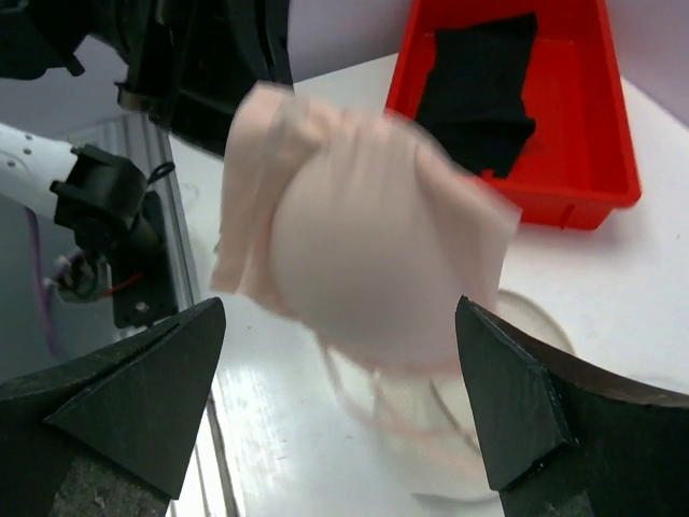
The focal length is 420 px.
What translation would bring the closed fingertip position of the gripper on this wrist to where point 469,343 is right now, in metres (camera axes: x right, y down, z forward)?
(0.042, 0.009, -0.018)

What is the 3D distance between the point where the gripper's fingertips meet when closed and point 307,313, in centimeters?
6.4

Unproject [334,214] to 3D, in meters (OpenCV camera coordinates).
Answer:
(-0.008, -0.018, 0.180)

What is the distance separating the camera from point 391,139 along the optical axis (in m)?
0.174

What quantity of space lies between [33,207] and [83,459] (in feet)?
1.438

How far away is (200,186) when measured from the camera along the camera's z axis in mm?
600

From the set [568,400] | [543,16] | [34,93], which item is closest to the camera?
[568,400]

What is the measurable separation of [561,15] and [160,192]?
26.99 inches

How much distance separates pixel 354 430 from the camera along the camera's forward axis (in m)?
0.408

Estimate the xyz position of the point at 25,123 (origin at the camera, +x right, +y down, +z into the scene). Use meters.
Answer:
(-0.503, -0.204, 0.641)

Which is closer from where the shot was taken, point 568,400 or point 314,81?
point 568,400

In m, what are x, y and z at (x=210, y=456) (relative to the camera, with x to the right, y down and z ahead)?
(-0.137, 0.192, 0.404)

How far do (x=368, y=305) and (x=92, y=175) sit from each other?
357 millimetres

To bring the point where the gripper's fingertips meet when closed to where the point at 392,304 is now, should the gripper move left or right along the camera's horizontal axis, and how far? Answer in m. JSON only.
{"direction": "right", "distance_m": 0.024}

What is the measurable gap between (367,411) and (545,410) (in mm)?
361

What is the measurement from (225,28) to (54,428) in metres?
0.195

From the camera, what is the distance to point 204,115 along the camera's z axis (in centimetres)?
22.1

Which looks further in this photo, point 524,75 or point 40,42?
point 524,75

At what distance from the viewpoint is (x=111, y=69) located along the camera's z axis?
623mm

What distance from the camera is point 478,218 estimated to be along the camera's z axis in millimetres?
171

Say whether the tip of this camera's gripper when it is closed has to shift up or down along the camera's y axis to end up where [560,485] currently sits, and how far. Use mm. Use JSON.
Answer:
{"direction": "down", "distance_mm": 22}

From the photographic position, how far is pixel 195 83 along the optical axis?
0.214 metres

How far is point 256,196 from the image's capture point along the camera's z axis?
0.191 metres

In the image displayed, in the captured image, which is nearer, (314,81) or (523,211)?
(523,211)

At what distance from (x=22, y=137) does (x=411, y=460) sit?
1.542 ft

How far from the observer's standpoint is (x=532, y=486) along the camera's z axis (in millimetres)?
85

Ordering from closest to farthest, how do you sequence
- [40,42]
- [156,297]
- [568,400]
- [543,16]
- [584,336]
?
[568,400]
[40,42]
[584,336]
[156,297]
[543,16]
